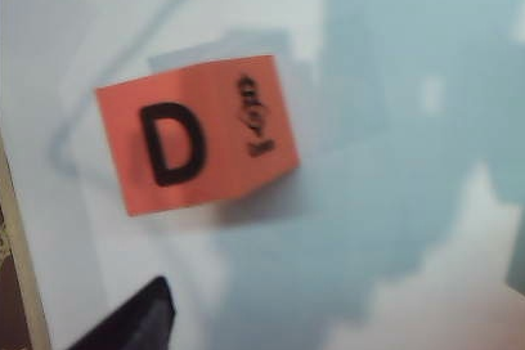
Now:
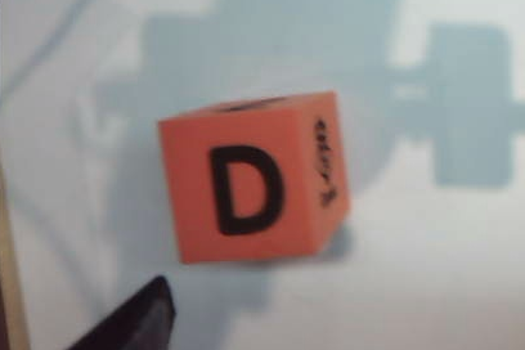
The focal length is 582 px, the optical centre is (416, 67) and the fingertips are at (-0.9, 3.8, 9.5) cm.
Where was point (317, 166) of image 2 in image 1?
[243, 119]
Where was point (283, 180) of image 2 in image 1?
[204, 133]
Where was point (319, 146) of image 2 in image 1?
[246, 101]
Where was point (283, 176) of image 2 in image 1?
[204, 129]
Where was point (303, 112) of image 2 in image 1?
[219, 70]
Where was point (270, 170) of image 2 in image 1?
[193, 124]
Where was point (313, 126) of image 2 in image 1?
[235, 83]
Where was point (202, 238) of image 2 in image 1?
[143, 191]
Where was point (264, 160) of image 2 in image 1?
[186, 114]
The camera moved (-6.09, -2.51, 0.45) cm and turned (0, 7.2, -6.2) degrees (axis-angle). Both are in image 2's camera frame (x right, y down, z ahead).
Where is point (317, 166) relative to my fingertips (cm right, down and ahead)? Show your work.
Same point in image 1: (243, 119)
Lens distortion: small
With the camera's turn undone = (243, 119) rotated by (0, -7.2, 6.2) degrees = (155, 98)
Shift in x = 155 − 317 = -162 px
Pixels from centre = 155 − 416 = -261 px
Depth = (focal length × move right − pixels from centre × move ahead) / shift = (582 × (-6.09) − (-261) × 0.45) / (-162) = (-3544.38 − (-117.45)) / (-162) = -3426.93 / (-162) = 21.2 cm
Right of the camera = (x − centre x) × depth / focal length = (317 − 416) × 21.2 / 582 = -3.6 cm
Down from the camera = (y − centre y) × depth / focal length = (166 − 67) × 21.2 / 582 = 3.6 cm
From the fingertips = (right, down, depth) − fingertips = (-3.6, 3.6, 21.2) − (-0.9, 3.8, 9.5) = (-2.7, -0.2, 11.7) cm
Between the fingers? no
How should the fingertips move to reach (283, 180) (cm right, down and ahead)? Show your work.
Same point in image 1: (204, 133)
Lens distortion: small
With the camera's turn undone = (204, 133) rotated by (0, -7.2, 6.2) degrees = (110, 108)
Shift in x = 110 − 283 = -173 px
Pixels from centre = 110 − 416 = -306 px
Depth = (focal length × move right − pixels from centre × move ahead) / shift = (582 × (-6.09) − (-306) × 0.45) / (-173) = (-3544.38 − (-137.7)) / (-173) = -3406.68 / (-173) = 19.7 cm
Right of the camera = (x − centre x) × depth / focal length = (283 − 416) × 19.7 / 582 = -4.5 cm
Down from the camera = (y − centre y) × depth / focal length = (180 − 67) × 19.7 / 582 = 3.8 cm
From the fingertips = (right, down, depth) − fingertips = (-4.5, 3.8, 19.7) − (-0.9, 3.8, 9.5) = (-3.6, 0.0, 10.2) cm
Between the fingers? no
